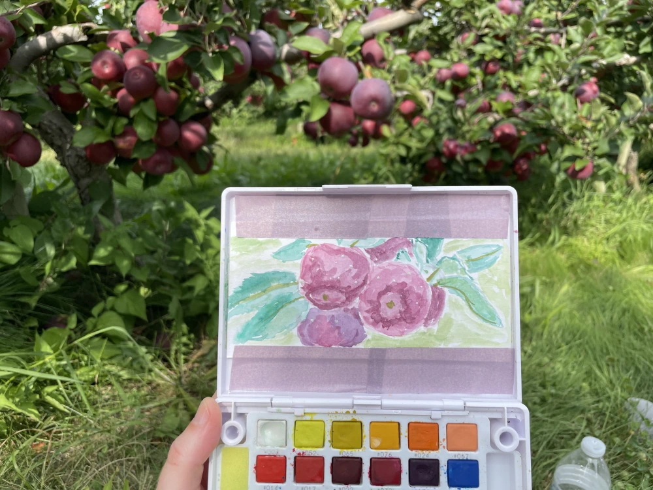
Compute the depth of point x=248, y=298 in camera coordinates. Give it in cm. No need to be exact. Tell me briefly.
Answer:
Point x=248, y=298 appears at a camera distance of 36 cm.
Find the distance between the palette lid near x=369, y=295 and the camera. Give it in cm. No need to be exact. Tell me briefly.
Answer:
The palette lid near x=369, y=295 has a depth from the camera of 36 cm.
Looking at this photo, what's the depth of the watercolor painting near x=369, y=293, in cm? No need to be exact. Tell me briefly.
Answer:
Looking through the camera, the watercolor painting near x=369, y=293 is about 36 cm away.
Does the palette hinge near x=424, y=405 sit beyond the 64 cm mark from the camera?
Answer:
No.
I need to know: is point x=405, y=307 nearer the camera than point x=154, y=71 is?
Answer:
Yes.
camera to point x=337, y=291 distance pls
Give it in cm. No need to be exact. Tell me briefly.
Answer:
The estimated depth of point x=337, y=291 from the camera is 36 cm.
